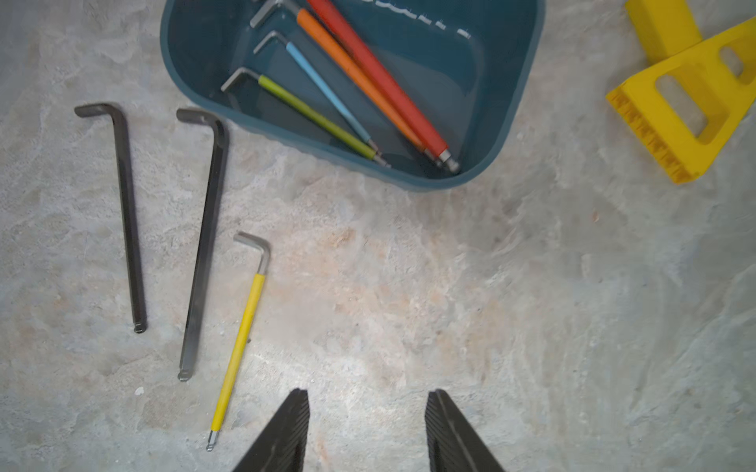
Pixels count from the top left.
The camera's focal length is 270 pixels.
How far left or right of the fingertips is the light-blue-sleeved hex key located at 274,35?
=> 8.9 centimetres left
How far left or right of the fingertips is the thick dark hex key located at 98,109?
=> 25.6 centimetres left
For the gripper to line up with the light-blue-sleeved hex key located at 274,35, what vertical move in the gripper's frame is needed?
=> 14.1 centimetres up
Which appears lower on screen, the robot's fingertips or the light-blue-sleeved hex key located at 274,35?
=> the robot's fingertips
